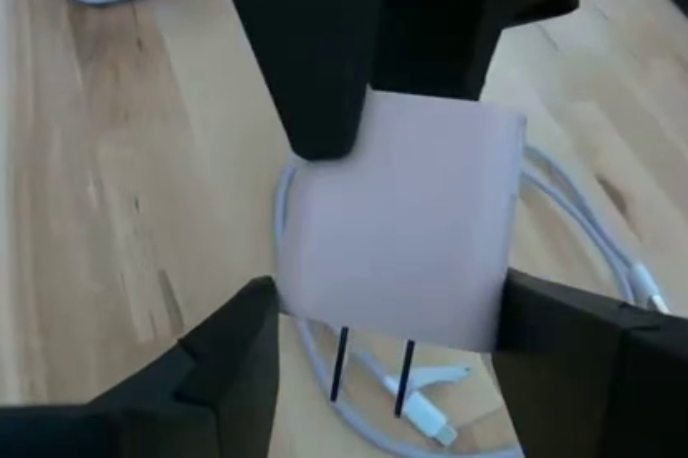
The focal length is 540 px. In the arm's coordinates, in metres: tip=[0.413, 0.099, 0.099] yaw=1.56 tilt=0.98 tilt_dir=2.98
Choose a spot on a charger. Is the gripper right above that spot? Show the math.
Charger: pixel (402, 217)
Where the gripper would land: (366, 293)
Error right in the picture ≈ 0.002 m
Error up in the picture ≈ 0.006 m
Picture right, in the arm's axes = (cos(yaw), sin(yaw)) = (cos(1.56), sin(1.56)) = (0.011, 1.000)
Picture up, in the arm's axes = (-sin(yaw), cos(yaw)) = (-1.000, 0.011)
Move = error right · picture right + error up · picture up = 0.002 · (0.011, 1.000) + 0.006 · (-1.000, 0.011) = (-0.006, 0.002) m
Target = tip + move = (0.413, 0.099) + (-0.006, 0.002) = (0.407, 0.101) m
Length of the move = √((-0.006)² + 0.002²) = 0.006 m
Lined up (within 0.02 m)? 0.006 < 0.02, so yes
